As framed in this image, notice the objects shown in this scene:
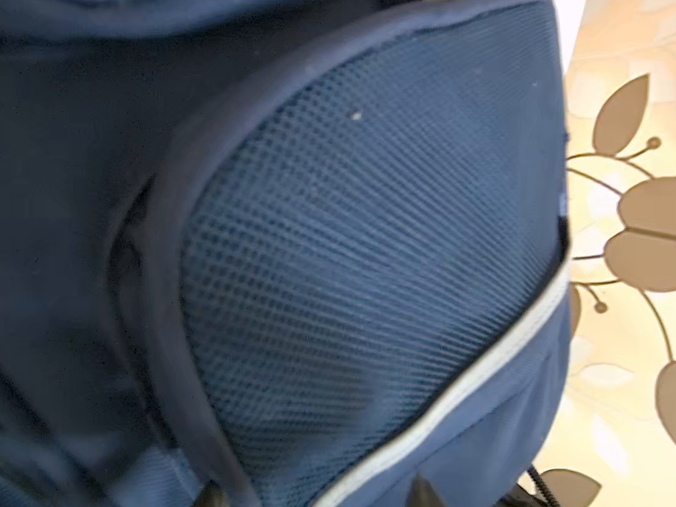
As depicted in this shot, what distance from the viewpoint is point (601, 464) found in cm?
63.6

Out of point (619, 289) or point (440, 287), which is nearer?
point (440, 287)

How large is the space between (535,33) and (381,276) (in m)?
0.10

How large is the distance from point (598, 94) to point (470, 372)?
665 millimetres

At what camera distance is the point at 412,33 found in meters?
0.09

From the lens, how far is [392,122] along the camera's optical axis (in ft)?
0.29

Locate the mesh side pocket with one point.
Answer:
[357,260]

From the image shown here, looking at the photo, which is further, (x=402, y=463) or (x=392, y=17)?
(x=402, y=463)

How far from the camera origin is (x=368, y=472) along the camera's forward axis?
109mm

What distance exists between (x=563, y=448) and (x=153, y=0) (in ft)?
2.61

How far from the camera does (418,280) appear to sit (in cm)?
10.6

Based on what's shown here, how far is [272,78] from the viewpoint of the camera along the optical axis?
0.07 meters

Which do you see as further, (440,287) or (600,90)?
(600,90)

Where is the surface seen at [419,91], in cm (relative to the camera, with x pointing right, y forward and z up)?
(1.8, 9.3, 3.4)

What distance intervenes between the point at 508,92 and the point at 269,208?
0.10m

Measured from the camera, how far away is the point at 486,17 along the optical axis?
0.12 meters

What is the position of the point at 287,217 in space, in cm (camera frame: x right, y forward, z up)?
(-1.0, 7.9, 0.6)

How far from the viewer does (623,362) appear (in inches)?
24.43
